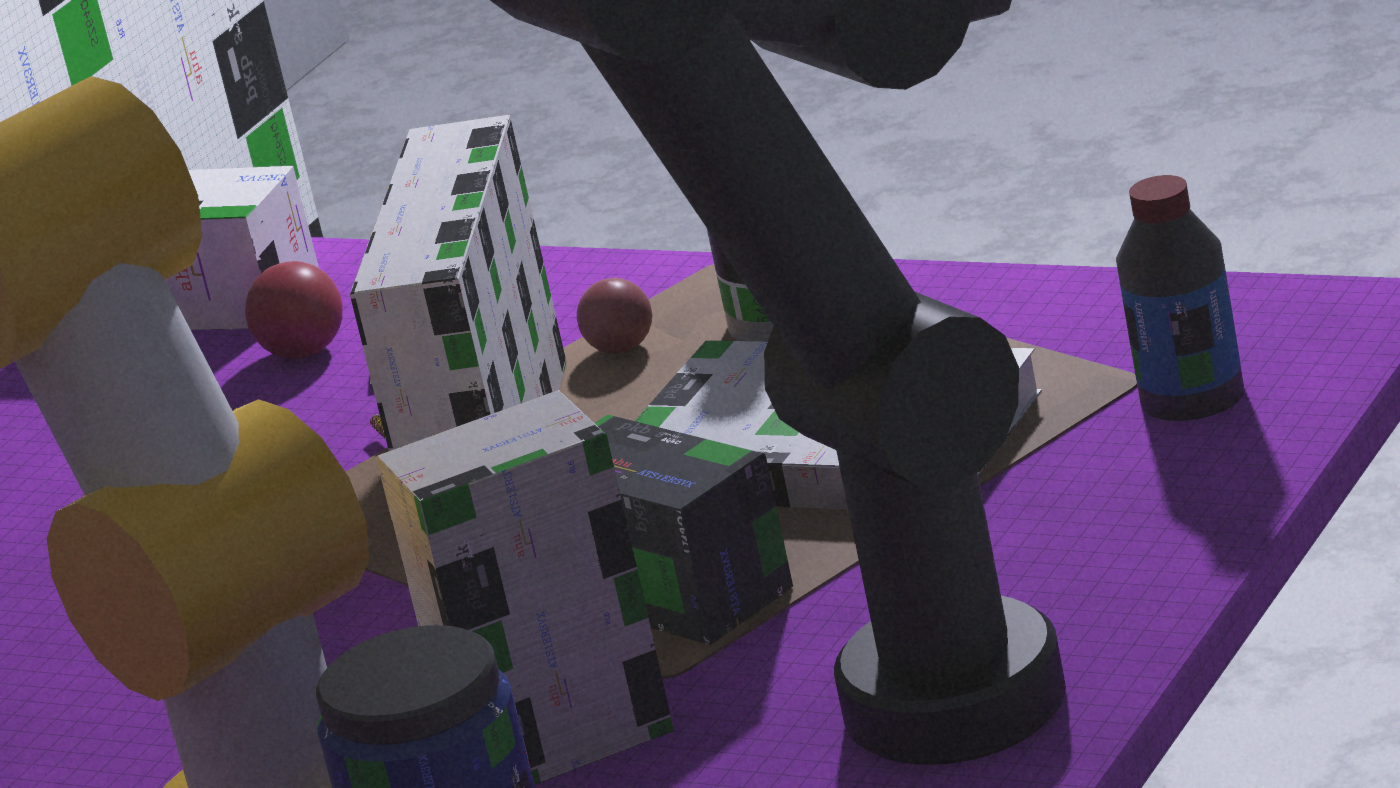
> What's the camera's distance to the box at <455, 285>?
242 centimeters
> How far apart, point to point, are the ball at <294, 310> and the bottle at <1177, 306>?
56 centimeters
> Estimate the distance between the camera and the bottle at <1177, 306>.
244 centimeters
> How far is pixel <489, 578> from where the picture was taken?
221 centimeters
